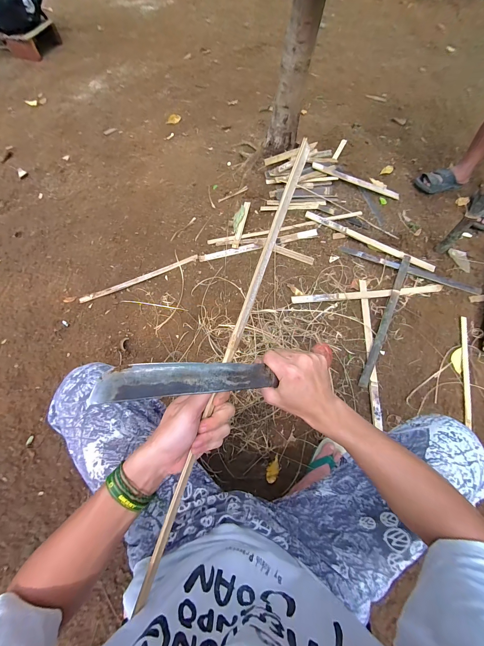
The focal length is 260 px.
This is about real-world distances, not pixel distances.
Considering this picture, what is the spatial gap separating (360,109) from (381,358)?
70.43 inches

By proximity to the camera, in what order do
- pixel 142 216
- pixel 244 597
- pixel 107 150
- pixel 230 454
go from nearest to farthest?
pixel 244 597 < pixel 230 454 < pixel 142 216 < pixel 107 150

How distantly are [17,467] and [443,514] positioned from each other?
100.6cm

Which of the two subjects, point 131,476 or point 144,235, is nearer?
point 131,476

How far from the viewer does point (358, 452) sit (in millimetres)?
336

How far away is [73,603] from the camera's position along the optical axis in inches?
11.68

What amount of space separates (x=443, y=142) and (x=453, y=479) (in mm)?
2027

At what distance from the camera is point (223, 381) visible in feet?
1.055

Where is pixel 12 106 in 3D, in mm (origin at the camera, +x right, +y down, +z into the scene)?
(-1396, -1321, 1562)

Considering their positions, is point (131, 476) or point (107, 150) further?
point (107, 150)

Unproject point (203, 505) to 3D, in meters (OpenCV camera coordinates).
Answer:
(-0.072, 0.340, 0.479)

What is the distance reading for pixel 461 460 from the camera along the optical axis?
15.02 inches

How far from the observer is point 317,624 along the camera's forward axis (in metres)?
0.281

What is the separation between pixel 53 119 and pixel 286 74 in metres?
1.453

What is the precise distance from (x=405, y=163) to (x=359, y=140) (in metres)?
0.287

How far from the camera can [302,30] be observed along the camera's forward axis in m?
0.797

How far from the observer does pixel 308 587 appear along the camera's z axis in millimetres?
353

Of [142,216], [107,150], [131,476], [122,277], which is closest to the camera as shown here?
[131,476]

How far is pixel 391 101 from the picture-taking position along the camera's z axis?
1803 mm

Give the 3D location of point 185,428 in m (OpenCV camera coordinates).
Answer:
(-0.065, 0.122, 0.297)

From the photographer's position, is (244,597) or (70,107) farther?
(70,107)

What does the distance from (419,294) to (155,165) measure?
4.578 ft

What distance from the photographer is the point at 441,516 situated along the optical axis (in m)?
0.304
